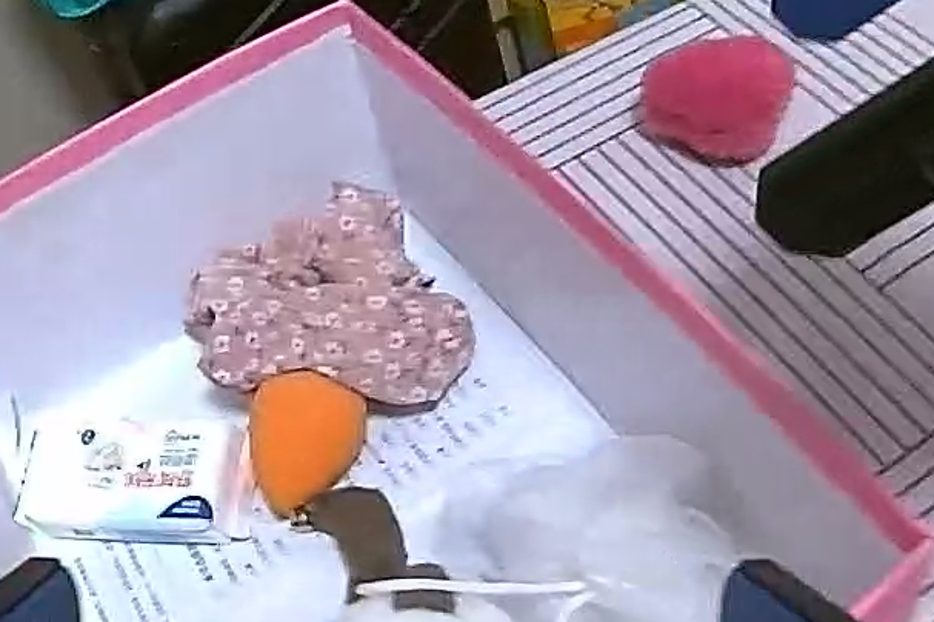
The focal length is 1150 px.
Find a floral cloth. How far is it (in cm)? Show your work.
Pixel: (331, 321)
Endpoints: (221, 387), (425, 273)
Size in pixels = √((425 - 221)² + (387 - 273)²) = 234 px
Real size ≈ 8.5 cm
Depth = focal length · real size / size in pixels = 1150 · 8.5 / 234 = 41.8 cm
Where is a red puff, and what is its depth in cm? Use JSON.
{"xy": [719, 93], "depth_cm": 44.8}
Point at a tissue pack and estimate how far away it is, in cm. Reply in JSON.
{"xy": [131, 478], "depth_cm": 39.8}
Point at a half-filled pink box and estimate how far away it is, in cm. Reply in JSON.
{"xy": [131, 136], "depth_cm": 40.0}
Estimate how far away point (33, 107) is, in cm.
113.4
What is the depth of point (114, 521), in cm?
39.2
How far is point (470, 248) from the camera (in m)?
0.426
